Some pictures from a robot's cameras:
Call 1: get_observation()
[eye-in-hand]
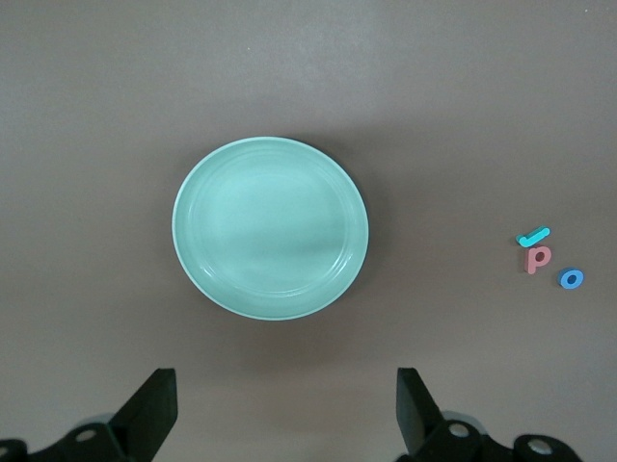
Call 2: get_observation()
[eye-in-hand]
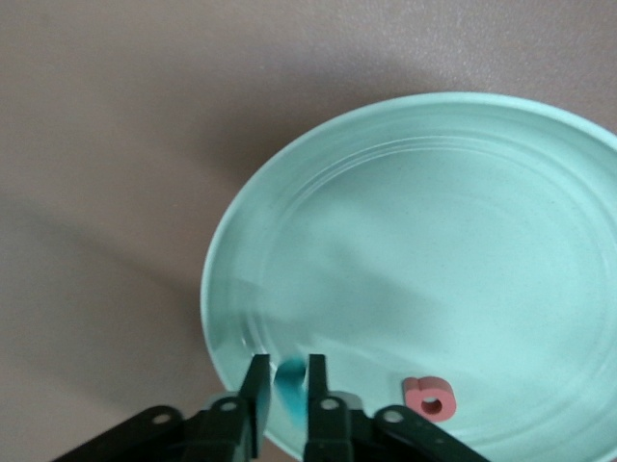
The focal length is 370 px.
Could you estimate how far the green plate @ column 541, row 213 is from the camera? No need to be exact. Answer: 6 inches
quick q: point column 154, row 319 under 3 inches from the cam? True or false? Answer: false
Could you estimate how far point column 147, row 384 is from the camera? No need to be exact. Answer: 9 inches
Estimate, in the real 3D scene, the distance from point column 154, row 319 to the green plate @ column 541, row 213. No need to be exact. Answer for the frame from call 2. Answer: 8 inches
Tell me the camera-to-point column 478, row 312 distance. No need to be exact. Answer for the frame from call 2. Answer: 7 inches
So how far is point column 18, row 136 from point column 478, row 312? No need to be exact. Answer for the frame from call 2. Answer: 9 inches
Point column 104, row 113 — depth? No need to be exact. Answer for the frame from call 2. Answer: 7 inches
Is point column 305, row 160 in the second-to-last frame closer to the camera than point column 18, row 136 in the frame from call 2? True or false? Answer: false
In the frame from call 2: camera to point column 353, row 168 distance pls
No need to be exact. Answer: 6 inches
